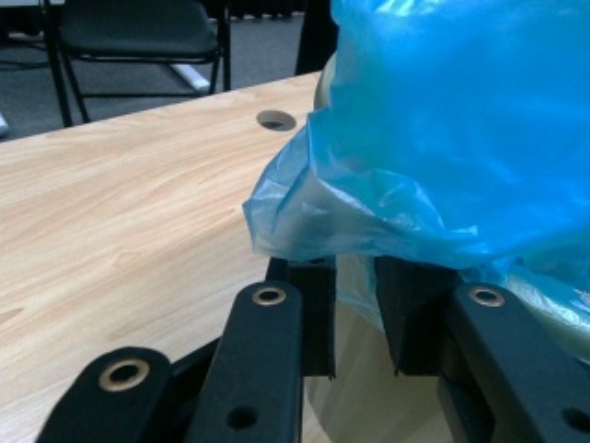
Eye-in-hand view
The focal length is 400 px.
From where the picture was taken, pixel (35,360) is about 256 millimeters away.
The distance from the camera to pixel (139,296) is 298 millimeters.
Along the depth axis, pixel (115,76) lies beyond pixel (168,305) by 1373 millimeters.
